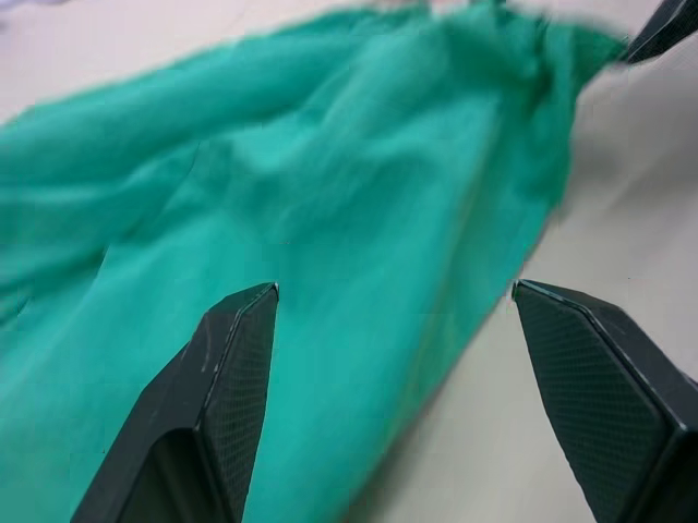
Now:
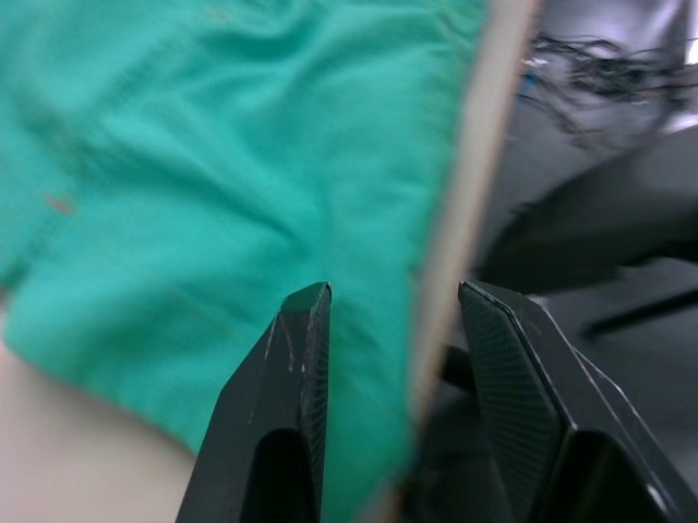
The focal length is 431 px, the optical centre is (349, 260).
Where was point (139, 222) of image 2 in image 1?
[196, 240]
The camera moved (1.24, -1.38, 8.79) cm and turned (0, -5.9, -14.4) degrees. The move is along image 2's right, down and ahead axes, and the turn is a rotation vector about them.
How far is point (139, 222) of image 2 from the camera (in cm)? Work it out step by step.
Match in image 1: (196, 240)
Lens distortion: small
Corrected for the turn = (196, 240) rotated by (0, 5.9, 14.4) degrees = (253, 210)
Disparity in x = 253 - 139 = 114 px
Pixels from centre = 253 - 349 = -96 px
Depth = (focal length * move right - pixels from centre * move ahead) / disparity = (431 * 1.24 - (-96) * 8.79) / 114 = (534.44 - (-843.84)) / 114 = 1378.28 / 114 = 12.1 cm
